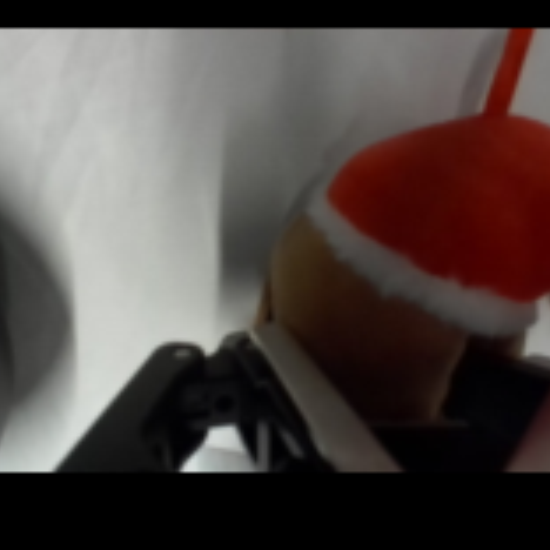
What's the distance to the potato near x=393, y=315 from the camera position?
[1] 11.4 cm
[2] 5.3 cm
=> [1]
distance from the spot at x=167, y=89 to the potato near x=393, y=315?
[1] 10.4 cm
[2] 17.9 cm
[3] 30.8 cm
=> [1]
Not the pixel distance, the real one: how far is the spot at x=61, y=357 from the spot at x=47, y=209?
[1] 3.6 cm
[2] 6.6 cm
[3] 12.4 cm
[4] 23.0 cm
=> [2]
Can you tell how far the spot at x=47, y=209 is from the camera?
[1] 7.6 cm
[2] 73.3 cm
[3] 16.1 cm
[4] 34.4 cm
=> [3]
